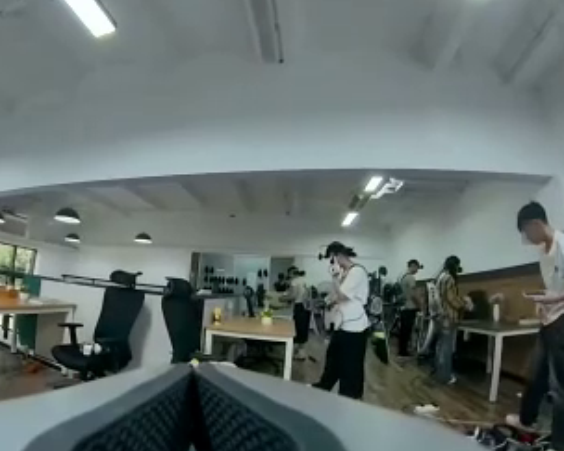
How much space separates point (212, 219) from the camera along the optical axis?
5.530 meters

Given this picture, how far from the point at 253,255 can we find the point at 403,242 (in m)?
3.060

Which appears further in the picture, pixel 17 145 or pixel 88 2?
pixel 17 145

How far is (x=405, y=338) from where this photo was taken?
4.995 m

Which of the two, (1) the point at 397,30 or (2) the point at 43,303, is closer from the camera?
(2) the point at 43,303

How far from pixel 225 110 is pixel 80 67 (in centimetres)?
204.8

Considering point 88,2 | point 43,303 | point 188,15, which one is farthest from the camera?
point 188,15

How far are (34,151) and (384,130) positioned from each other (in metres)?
4.242

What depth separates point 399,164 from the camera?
249.3cm

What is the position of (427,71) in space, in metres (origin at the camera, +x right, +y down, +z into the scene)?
(1.546, -1.523, 2.677)

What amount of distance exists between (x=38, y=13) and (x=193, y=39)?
1715mm

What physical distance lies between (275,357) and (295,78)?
3.775 metres

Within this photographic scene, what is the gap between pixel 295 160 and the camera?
253.7 cm

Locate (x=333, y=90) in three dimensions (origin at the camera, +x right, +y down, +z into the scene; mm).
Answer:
(538, -1302, 2674)

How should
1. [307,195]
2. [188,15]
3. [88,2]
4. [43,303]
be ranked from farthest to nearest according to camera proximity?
[307,195]
[188,15]
[43,303]
[88,2]

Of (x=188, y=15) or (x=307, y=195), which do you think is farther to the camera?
(x=307, y=195)

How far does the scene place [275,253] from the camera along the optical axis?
5502 millimetres

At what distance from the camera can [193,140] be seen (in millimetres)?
2631

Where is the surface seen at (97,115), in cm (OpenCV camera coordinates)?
(-216.2, -137.8, 278.2)

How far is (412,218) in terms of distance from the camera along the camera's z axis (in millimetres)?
5823

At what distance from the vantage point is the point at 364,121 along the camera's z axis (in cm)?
259.3

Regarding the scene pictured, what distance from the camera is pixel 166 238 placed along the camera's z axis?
5.431 meters

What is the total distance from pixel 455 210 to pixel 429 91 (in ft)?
9.549
